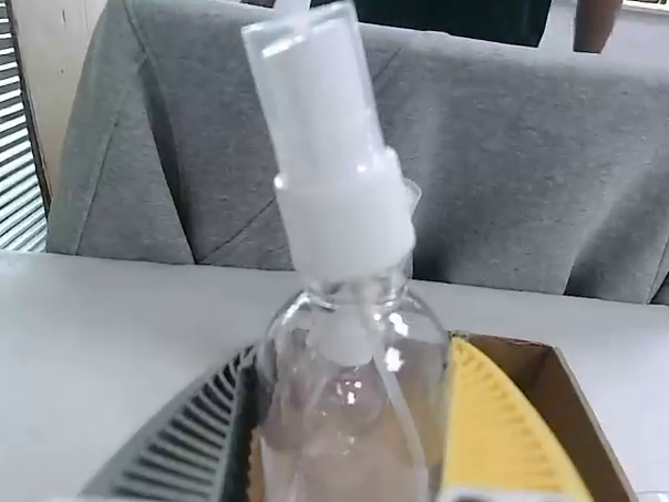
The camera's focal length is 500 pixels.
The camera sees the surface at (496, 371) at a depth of 10.4cm.
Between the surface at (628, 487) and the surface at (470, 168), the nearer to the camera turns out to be the surface at (628, 487).
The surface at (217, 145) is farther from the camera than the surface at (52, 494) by 11.1cm.
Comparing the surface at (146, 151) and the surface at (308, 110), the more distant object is the surface at (146, 151).
